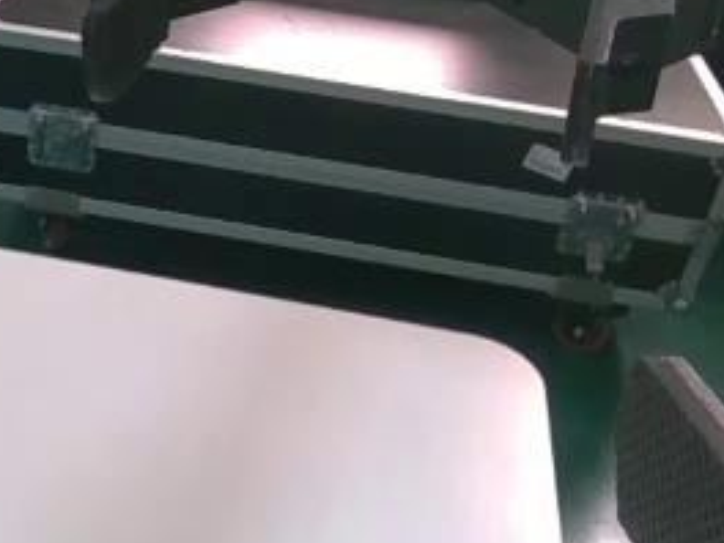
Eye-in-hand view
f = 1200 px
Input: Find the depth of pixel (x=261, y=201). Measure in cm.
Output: 187.8 centimetres.
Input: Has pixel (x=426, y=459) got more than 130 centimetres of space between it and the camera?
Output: No.
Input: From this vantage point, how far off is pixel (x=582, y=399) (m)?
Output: 1.899 metres.
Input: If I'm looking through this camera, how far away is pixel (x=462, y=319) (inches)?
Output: 77.7 inches.
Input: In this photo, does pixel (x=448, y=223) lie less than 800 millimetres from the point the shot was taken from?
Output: No.
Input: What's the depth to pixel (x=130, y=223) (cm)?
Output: 196.5 centimetres.
